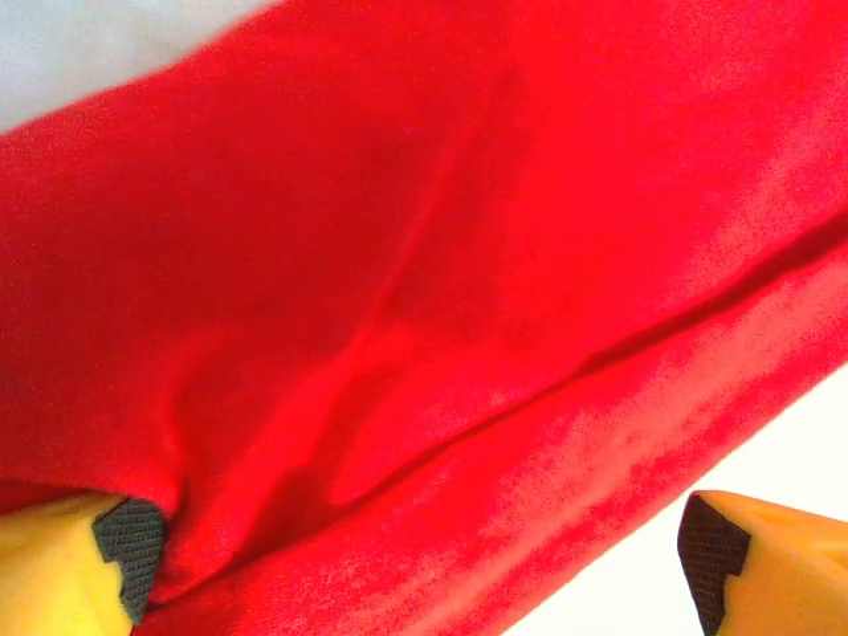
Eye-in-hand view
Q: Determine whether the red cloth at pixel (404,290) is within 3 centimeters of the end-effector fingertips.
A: no
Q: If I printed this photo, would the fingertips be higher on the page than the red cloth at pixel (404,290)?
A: no
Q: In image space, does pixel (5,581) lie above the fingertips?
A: no
